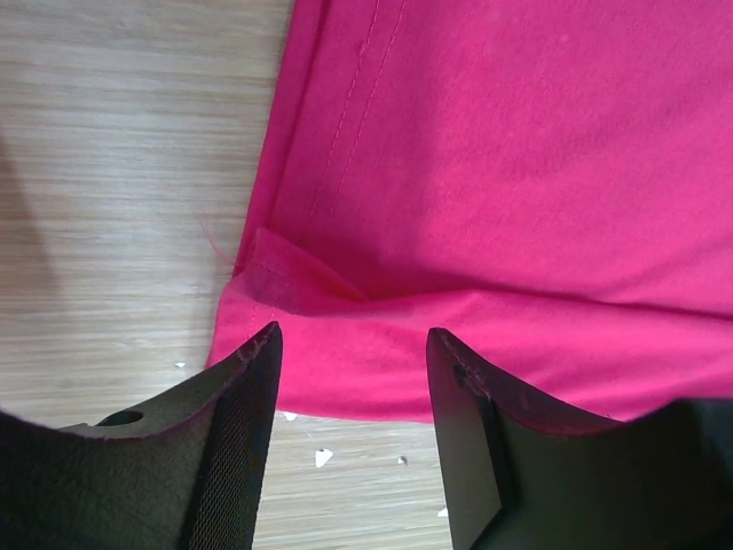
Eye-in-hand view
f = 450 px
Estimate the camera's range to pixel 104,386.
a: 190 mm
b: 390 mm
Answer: a
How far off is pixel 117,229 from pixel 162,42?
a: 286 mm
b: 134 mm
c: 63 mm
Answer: c
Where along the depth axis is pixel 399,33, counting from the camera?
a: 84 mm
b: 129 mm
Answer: b
